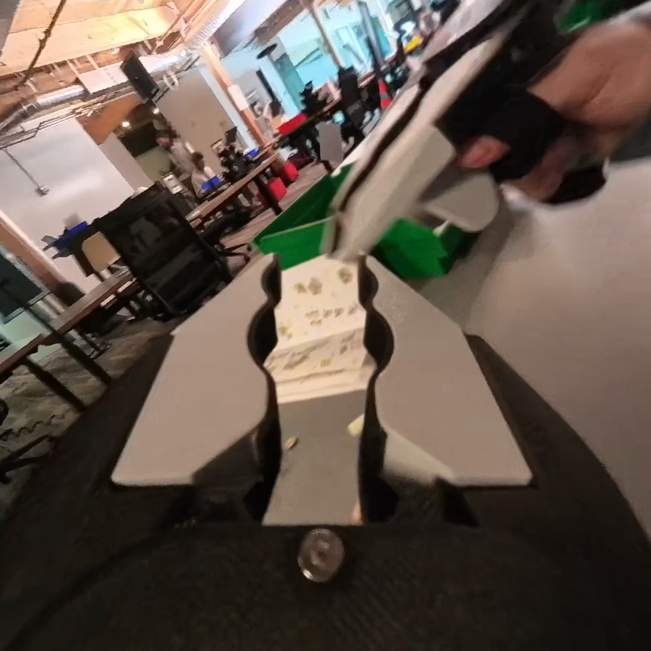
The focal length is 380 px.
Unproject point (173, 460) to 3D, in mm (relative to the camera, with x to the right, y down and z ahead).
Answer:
(-26, 23, 68)

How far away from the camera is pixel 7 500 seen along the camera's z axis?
235.4cm

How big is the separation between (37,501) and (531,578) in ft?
0.24

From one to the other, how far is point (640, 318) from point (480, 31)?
20.0 cm

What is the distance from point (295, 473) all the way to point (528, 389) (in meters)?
0.25

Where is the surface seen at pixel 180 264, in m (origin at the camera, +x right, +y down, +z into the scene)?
(-0.848, -0.370, 2.196)

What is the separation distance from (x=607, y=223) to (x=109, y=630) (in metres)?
0.40

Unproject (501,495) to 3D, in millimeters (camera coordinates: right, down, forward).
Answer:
(29, 27, 64)

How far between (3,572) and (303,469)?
260mm

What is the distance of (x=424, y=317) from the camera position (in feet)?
0.33

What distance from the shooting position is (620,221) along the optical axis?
31.3 centimetres

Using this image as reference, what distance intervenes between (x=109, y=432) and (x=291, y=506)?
0.24 meters

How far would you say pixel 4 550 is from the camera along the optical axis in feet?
0.18

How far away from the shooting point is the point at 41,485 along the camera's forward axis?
6.4 centimetres

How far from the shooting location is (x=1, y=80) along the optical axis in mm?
4097

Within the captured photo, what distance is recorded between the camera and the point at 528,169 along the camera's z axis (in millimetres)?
161

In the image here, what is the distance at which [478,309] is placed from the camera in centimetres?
32.8

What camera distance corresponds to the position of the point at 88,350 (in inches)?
186.44
